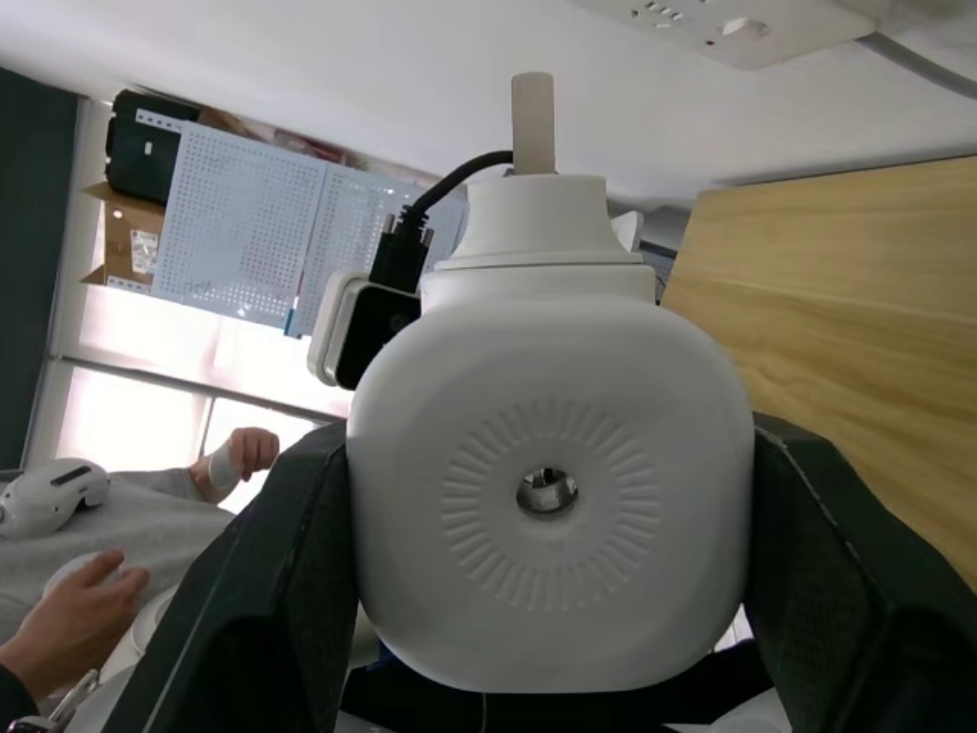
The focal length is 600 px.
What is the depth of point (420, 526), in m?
0.081
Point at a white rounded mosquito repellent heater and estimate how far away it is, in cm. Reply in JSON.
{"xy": [551, 443], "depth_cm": 8.0}
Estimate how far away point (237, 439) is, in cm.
93.5
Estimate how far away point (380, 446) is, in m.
0.079
